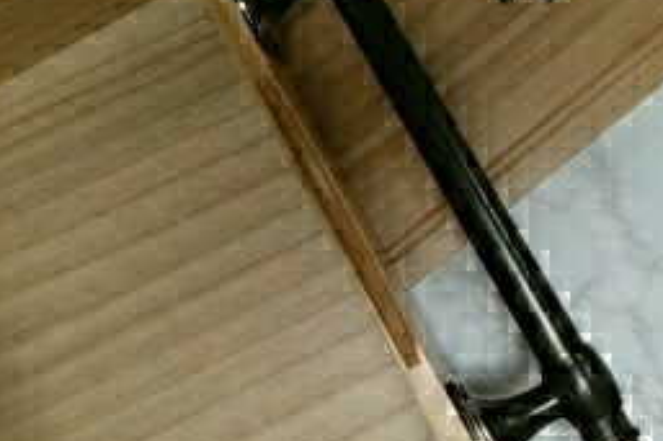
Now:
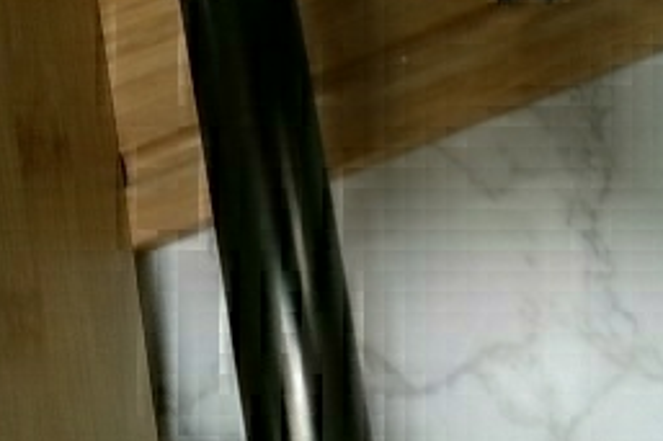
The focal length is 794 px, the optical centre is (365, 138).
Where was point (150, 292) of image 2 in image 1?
[414, 312]
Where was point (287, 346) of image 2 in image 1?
[527, 295]
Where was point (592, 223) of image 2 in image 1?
[614, 209]
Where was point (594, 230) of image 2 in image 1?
[617, 212]
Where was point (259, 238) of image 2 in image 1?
[501, 259]
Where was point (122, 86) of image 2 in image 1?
[371, 216]
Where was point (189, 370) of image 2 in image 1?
[447, 343]
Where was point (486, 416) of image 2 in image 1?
[596, 315]
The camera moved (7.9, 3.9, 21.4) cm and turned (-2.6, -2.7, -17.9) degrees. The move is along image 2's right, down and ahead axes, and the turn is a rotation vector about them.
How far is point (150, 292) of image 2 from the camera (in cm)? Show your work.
Match in image 1: (414, 312)
Lens distortion: small
With the camera's turn undone = (414, 312) rotated by (2.6, 2.7, 17.9) degrees = (400, 288)
Parallax in x = 400 − 150 = 250 px
Pixels from centre = 400 − 365 = 35 px
Depth = (focal length × move right − pixels from centre × move ahead) / parallax = (794 × 7.9 − 35 × 21.4) / 250 = (6272.6 − 749) / 250 = 5523.6 / 250 = 22.1 cm
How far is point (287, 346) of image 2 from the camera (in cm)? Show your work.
Match in image 1: (527, 295)
Lens distortion: small
With the camera's turn undone = (527, 295) rotated by (2.6, 2.7, 17.9) degrees = (513, 308)
Parallax in x = 513 − 287 = 226 px
Pixels from centre = 513 − 365 = 148 px
Depth = (focal length × move right − pixels from centre × move ahead) / parallax = (794 × 7.9 − 148 × 21.4) / 226 = (6272.6 − 3167.2) / 226 = 3105.4 / 226 = 13.7 cm
